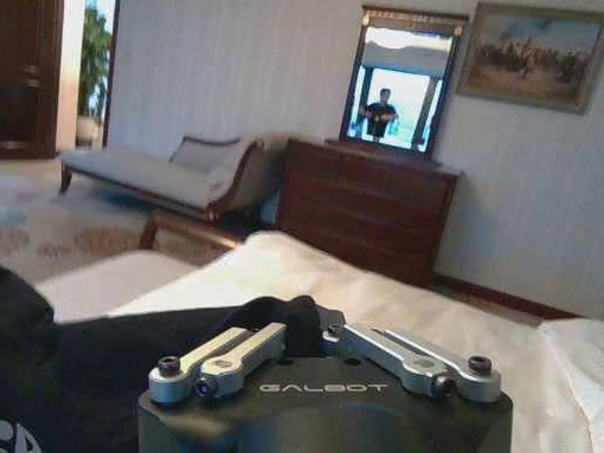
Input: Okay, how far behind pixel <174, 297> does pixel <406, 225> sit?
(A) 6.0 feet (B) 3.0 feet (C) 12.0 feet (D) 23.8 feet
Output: A
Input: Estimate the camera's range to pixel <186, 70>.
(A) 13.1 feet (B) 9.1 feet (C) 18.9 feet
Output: A
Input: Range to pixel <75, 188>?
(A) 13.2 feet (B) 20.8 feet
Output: A
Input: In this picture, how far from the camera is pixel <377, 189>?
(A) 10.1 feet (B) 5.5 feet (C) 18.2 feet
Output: A
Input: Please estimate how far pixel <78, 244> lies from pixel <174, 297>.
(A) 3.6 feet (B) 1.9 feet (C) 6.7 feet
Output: C
